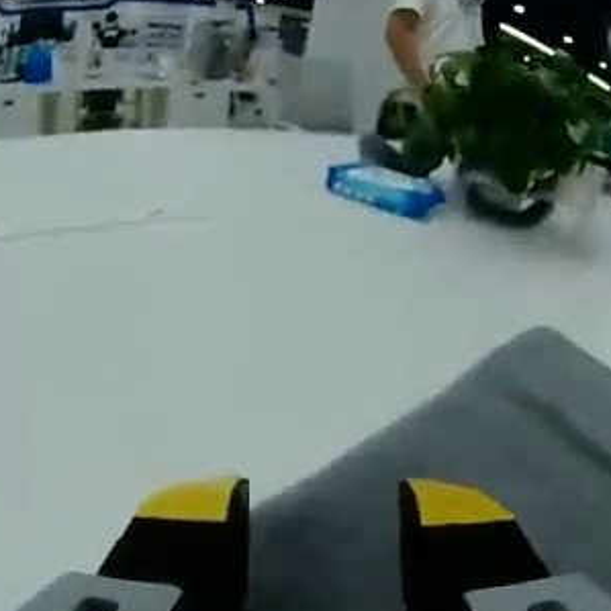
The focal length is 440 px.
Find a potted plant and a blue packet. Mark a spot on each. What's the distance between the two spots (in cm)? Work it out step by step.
Potted plant: pixel (518, 115), depth ≈ 56.8 cm
Blue packet: pixel (409, 197), depth ≈ 59.3 cm
Offset across the image ≈ 22.2 cm
Depth offset = 59.3 − 56.8 = 2.5 cm
Distance = √(offset across the image² + depth offset²) = √(22.2² + 2.5²) = 22.3 cm
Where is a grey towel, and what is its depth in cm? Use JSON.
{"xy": [581, 452], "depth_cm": 24.0}
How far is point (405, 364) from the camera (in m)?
0.304
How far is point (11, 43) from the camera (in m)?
3.456
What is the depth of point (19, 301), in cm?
28.8
